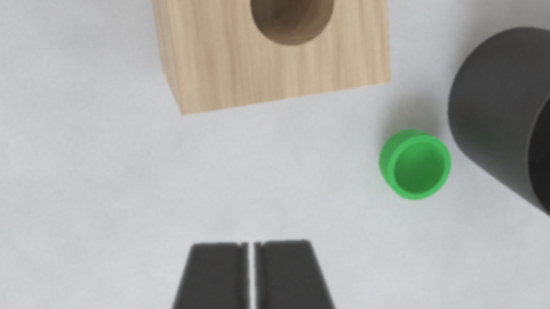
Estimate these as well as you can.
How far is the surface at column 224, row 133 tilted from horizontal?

0 degrees

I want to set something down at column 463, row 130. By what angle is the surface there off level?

88 degrees

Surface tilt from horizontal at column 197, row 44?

0 degrees

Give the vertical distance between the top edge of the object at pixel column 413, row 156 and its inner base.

0.012 m

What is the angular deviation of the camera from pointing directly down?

23 degrees

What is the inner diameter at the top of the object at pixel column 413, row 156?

0.025 m

